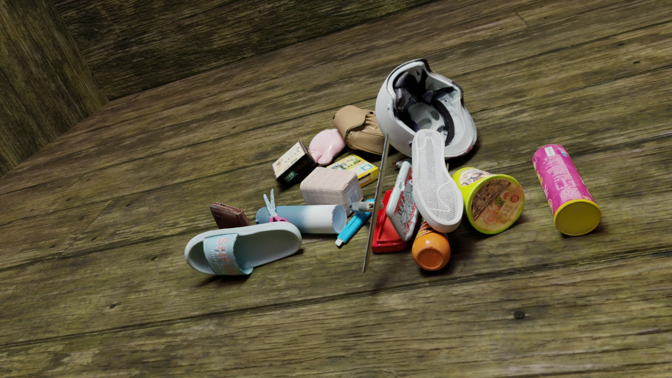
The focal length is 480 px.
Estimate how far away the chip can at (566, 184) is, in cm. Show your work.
Opposite edges: (539, 148), (587, 233)
Real size across the line of sight ~ 17.7 cm
Size in the image = sqrt((587 - 539)**2 + (233 - 148)**2) = 98 px
Distance = focal length * real size / size in the image = 480 * 17.7 / 98 = 86.7 cm
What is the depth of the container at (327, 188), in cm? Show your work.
Opposite edges: (301, 192), (362, 192)
Real size across the line of sight ~ 14.2 cm
Size in the image = 362 - 301 = 61 px
Distance = focal length * real size / size in the image = 480 * 14.2 / 61 = 111.7 cm
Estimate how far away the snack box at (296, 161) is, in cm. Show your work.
Opposite edges: (276, 180), (309, 152)
Real size across the line of sight ~ 11.8 cm
Size in the image = sqrt((309 - 276)**2 + (180 - 152)**2) = 43 px
Distance = focal length * real size / size in the image = 480 * 11.8 / 43 = 131.7 cm
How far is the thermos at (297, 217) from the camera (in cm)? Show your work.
Opposite edges: (255, 219), (346, 219)
Real size across the line of sight ~ 20.5 cm
Size in the image = 346 - 255 = 91 px
Distance = focal length * real size / size in the image = 480 * 20.5 / 91 = 108.1 cm
